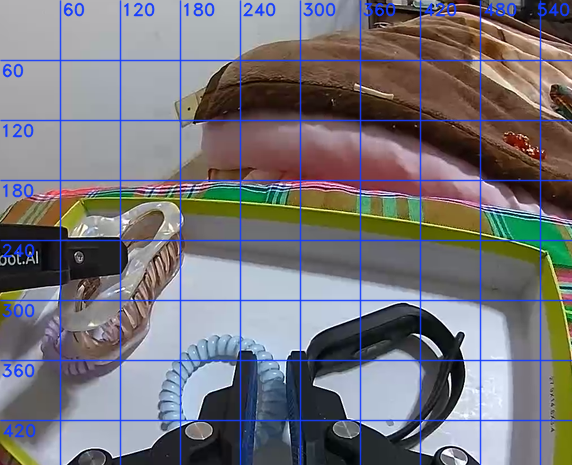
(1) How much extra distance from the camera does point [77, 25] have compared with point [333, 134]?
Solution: 33.7 cm
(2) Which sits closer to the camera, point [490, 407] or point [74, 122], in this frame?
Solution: Point [490, 407]
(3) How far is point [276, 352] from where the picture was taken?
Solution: 14.6 cm
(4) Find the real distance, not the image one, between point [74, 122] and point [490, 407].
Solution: 97.7 cm
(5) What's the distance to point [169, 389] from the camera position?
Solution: 13.2 cm
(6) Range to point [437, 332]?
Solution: 12.7 cm
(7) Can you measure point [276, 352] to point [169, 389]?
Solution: 5.0 cm
